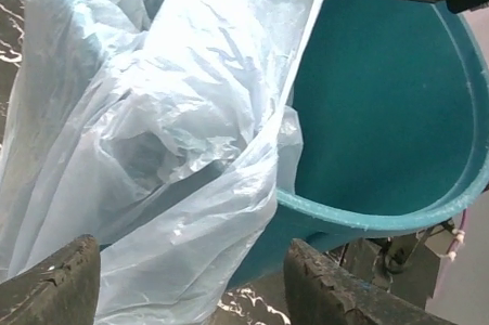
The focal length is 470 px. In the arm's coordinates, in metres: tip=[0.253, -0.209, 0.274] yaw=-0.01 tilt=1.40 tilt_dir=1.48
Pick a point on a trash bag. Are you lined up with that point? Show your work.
Trash bag: at (146, 160)
Going straight down, the gripper lands at: (190, 245)
Error right in the picture ≈ -0.018 m
Error up in the picture ≈ 0.022 m
Picture right, in the arm's axes = (cos(yaw), sin(yaw)) = (cos(-0.01), sin(-0.01)) = (1.000, -0.010)
Picture up, in the arm's axes = (-sin(yaw), cos(yaw)) = (0.010, 1.000)
Move = error right × picture right + error up × picture up = -0.018 × (1.000, -0.010) + 0.022 × (0.010, 1.000) = (-0.018, 0.022) m
New position = tip + move = (0.253, -0.209) + (-0.018, 0.022) = (0.235, -0.187) m
Distance to move = √((-0.018)² + 0.022²) = 0.028 m
Lined up (within 0.02 m)? 0.028 ≥ 0.02, so no
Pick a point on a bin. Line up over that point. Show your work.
Bin: at (393, 95)
Going straight down, the gripper lands at: (190, 245)
Error right in the picture ≈ 0.162 m
Error up in the picture ≈ 0.148 m
Picture right, in the arm's axes = (cos(yaw), sin(yaw)) = (cos(-0.01), sin(-0.01)) = (1.000, -0.010)
Picture up, in the arm's axes = (-sin(yaw), cos(yaw)) = (0.010, 1.000)
Move = error right × picture right + error up × picture up = 0.162 × (1.000, -0.010) + 0.148 × (0.010, 1.000) = (0.163, 0.146) m
New position = tip + move = (0.253, -0.209) + (0.163, 0.146) = (0.416, -0.063) m
Distance to move = √(0.163² + 0.146²) = 0.219 m
Lined up before the move (within 0.02 m)? 0.219 ≥ 0.02, so no
